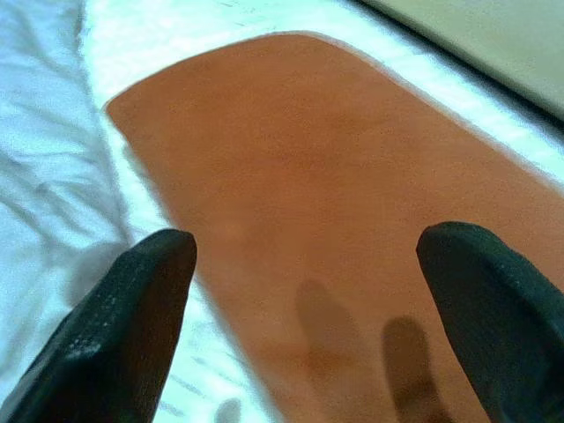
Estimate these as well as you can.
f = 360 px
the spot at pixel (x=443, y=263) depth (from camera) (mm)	89
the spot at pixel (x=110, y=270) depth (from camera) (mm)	73
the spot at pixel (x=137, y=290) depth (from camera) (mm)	66
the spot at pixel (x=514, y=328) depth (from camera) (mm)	63
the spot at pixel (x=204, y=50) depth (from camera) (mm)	440
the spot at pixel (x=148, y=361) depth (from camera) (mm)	69
